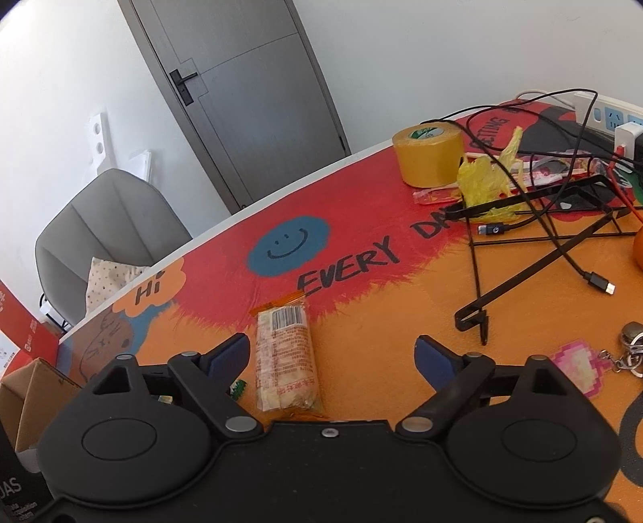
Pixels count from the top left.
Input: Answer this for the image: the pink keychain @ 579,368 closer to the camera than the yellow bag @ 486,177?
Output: Yes.
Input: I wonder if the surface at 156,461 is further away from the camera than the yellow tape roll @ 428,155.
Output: No.
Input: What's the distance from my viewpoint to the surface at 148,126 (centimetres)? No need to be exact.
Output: 133
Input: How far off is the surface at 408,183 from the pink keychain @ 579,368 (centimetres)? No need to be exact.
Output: 25
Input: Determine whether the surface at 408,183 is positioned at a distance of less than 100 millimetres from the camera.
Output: No.
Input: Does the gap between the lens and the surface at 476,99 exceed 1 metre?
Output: No.
